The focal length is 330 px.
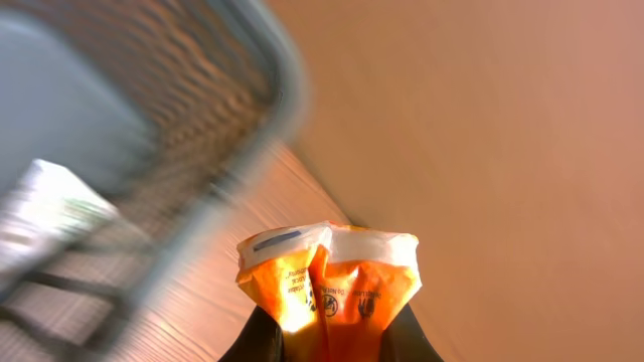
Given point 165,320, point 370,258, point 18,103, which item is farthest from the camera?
point 165,320

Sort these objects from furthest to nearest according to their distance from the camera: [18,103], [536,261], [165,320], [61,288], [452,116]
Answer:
[536,261] → [452,116] → [165,320] → [18,103] → [61,288]

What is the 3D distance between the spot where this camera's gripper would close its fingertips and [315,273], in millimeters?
26

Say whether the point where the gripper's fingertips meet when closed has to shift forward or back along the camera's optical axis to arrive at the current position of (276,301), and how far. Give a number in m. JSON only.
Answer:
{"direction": "back", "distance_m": 0.027}

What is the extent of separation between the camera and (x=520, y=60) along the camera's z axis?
0.40 m

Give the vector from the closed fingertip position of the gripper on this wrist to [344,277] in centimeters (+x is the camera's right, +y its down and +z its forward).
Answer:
(0.5, -1.4, -2.6)

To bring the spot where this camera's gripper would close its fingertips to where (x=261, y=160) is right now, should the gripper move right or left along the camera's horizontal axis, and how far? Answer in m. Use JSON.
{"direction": "left", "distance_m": 0.055}

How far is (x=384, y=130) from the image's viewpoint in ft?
1.81

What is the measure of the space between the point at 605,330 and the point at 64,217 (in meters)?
0.90

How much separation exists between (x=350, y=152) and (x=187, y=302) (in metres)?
0.37

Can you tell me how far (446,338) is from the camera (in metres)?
0.92

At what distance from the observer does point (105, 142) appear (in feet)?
1.32

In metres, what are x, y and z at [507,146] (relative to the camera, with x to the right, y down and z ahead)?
(0.269, -0.052, 0.474)

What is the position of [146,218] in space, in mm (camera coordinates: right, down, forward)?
(-189, 40, 347)

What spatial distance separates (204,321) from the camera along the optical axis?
18.55 inches

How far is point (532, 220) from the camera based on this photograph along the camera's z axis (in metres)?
0.54

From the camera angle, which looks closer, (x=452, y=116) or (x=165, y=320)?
(x=165, y=320)

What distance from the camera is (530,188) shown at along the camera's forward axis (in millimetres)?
502

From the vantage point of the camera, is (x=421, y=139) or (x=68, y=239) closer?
(x=68, y=239)

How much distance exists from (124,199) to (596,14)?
57.0cm

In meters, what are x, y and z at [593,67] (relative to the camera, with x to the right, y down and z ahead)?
(0.309, -0.130, 0.370)

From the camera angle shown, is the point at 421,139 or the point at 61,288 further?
the point at 421,139

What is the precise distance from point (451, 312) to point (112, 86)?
33.53 inches

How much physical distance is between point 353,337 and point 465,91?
1.504ft

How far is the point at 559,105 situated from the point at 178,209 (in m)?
0.46

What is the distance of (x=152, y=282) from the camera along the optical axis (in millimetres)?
210

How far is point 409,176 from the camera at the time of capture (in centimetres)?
59.5
